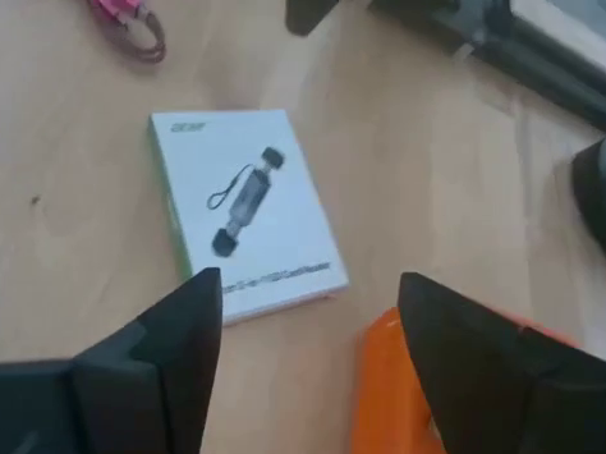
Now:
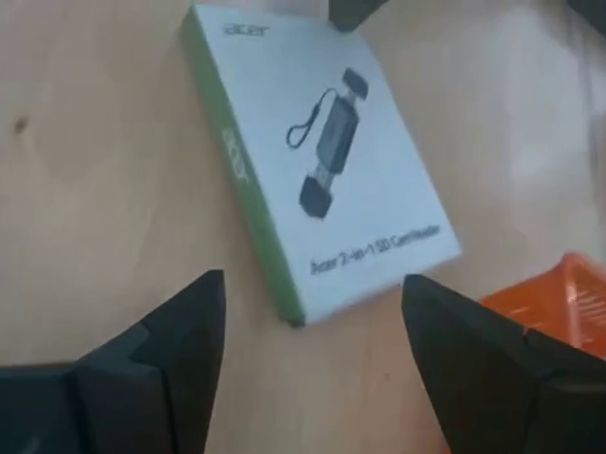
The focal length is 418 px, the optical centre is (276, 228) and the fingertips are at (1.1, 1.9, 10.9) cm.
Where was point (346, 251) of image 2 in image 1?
[243, 280]
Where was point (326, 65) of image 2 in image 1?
[248, 147]
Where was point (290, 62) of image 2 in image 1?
[219, 147]
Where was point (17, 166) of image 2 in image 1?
[30, 227]
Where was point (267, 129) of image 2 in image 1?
[194, 196]
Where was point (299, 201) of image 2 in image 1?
[212, 245]
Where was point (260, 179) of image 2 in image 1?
[184, 230]
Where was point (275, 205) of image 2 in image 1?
[192, 248]
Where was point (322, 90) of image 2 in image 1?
[242, 165]
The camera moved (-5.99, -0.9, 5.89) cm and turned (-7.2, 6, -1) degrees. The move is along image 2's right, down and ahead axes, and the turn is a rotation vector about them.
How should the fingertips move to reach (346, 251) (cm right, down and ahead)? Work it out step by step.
In image 1: (243, 280)
Lens distortion: small
Corrected for the turn = (243, 280) rotated by (7.2, -6, 1) degrees = (198, 227)
Disparity in x = 198 − 346 = -148 px
Pixels from centre = 198 − 276 = -78 px
Depth = (focal length × move right − pixels from centre × move ahead) ÷ disparity = (418 × (-5.99) − (-78) × 5.89) ÷ (-148) = (-2503.82 − (-459.42)) ÷ (-148) = -2044.4 ÷ (-148) = 13.8 cm
Right of the camera = (x − centre x) × depth ÷ focal length = (346 − 276) × 13.8 ÷ 418 = 2.3 cm
Down from the camera = (y − centre y) × depth ÷ focal length = (251 − 228) × 13.8 ÷ 418 = 0.8 cm
Offset = (right, down, depth) − fingertips = (2.3, 0.8, 13.8) − (1.1, 1.9, 10.9) = (1.2, -1.1, 2.9) cm
Between the fingers? no
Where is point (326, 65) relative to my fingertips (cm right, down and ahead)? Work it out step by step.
In image 1: (248, 147)
Lens distortion: small
Corrected for the turn = (248, 147) rotated by (7.2, -6, 1) degrees = (204, 88)
Disparity in x = 204 − 326 = -122 px
Pixels from centre = 204 − 276 = -72 px
Depth = (focal length × move right − pixels from centre × move ahead) ÷ disparity = (418 × (-5.99) − (-72) × 5.89) ÷ (-122) = (-2503.82 − (-424.08)) ÷ (-122) = -2079.74 ÷ (-122) = 17.0 cm
Right of the camera = (x − centre x) × depth ÷ focal length = (326 − 276) × 17.0 ÷ 418 = 2.0 cm
Down from the camera = (y − centre y) × depth ÷ focal length = (65 − 228) × 17.0 ÷ 418 = -6.6 cm
Offset = (right, down, depth) − fingertips = (2.0, -6.6, 17.0) − (1.1, 1.9, 10.9) = (0.9, -8.5, 6.1) cm
Between the fingers? no
